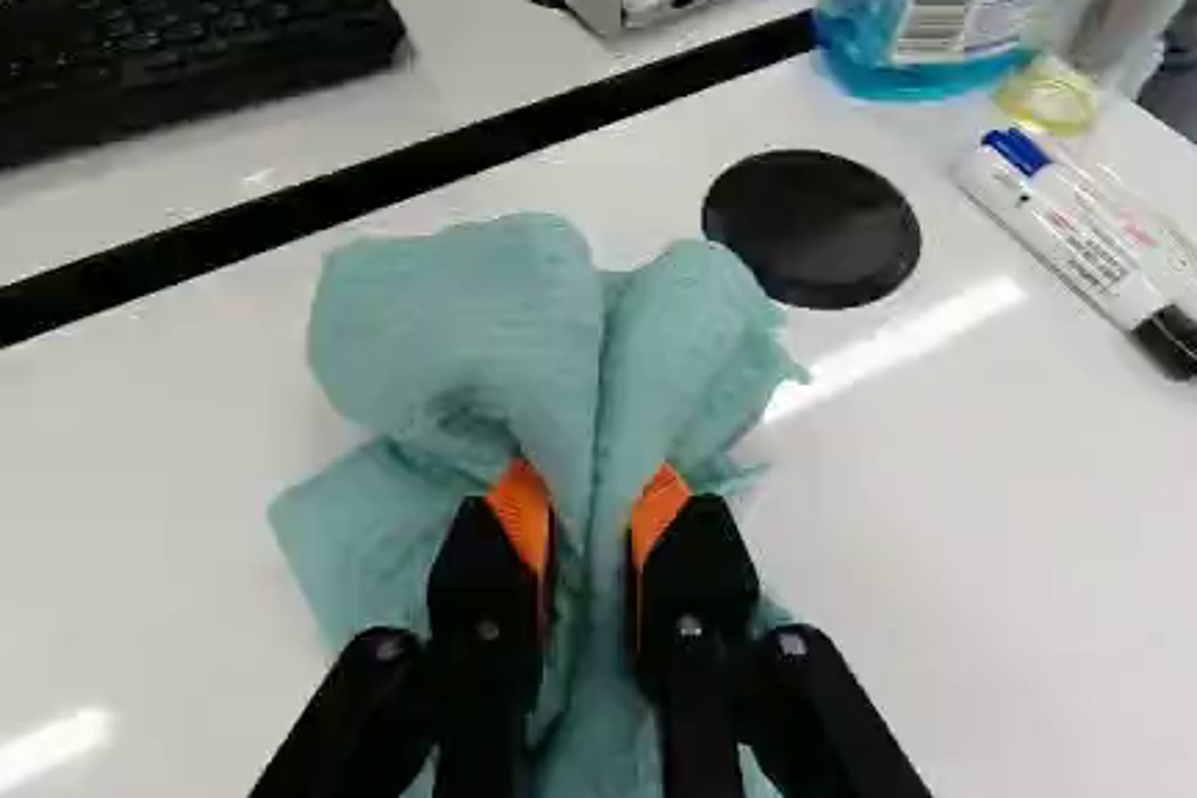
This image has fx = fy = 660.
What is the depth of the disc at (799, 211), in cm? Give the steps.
Physical size ≈ 8.7 cm
Edge pixels: (743, 160), (889, 293)
Size in the image = √((889 - 743)² + (293 - 160)²) = 197 px
Distance = focal length · physical size / size in the image = 660 · 8.7 / 197 = 29.1 cm
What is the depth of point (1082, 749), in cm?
17.8
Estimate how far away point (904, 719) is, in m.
0.18
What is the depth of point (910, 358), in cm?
24.4
